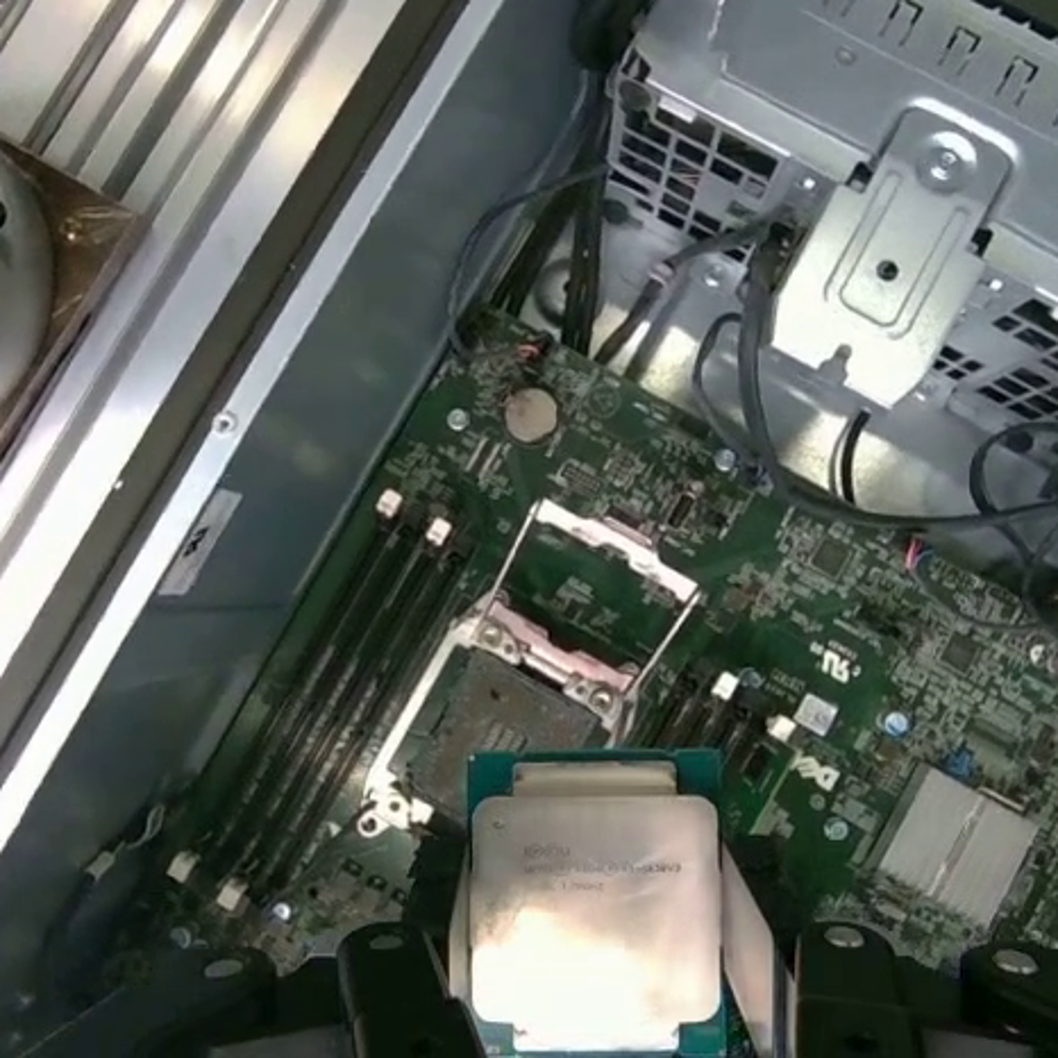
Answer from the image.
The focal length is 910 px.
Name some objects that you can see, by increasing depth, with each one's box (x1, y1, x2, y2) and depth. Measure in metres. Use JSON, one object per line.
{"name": "metal CPU socket", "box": [470, 795, 722, 1051], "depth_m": 0.153}
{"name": "black cable", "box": [34, 799, 168, 997], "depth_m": 0.300}
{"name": "silver heatsink", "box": [874, 767, 1038, 929], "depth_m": 0.315}
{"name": "black cable", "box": [447, 163, 606, 356], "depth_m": 0.323}
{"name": "metal CPU socket", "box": [404, 649, 606, 822], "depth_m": 0.328}
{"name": "black cable", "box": [906, 540, 1040, 631], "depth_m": 0.332}
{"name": "black cable", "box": [831, 409, 872, 506], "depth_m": 0.340}
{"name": "black cable", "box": [563, 86, 611, 354], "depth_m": 0.351}
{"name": "black cable", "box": [595, 218, 772, 366], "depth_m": 0.353}
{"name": "black cable", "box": [486, 188, 577, 322], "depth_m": 0.357}

